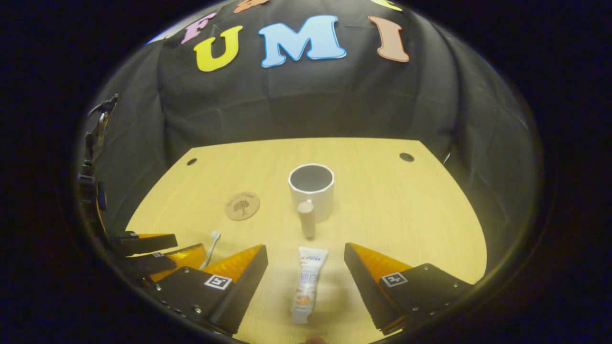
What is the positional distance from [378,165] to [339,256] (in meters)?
0.300

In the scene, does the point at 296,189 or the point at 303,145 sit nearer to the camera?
the point at 296,189

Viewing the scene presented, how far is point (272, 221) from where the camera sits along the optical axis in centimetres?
29.2

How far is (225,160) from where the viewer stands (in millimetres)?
507

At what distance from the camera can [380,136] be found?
23.80 inches

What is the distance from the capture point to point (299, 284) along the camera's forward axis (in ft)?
0.560

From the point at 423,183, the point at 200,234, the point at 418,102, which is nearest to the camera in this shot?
the point at 200,234

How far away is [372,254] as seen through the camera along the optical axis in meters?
0.113

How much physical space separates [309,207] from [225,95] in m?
0.737

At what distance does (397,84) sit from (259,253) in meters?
0.723

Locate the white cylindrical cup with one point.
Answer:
(311, 191)

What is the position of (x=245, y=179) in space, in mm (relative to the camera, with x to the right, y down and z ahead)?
(-173, 11, 407)

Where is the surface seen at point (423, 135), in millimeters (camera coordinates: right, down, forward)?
(546, -218, 546)

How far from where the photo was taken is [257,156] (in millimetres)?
503

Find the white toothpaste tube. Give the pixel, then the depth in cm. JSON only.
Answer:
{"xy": [308, 282], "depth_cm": 17.1}

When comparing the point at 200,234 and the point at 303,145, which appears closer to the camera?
the point at 200,234

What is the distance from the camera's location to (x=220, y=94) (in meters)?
0.569

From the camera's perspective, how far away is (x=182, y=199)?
1.155 feet

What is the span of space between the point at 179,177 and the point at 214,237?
0.398 meters
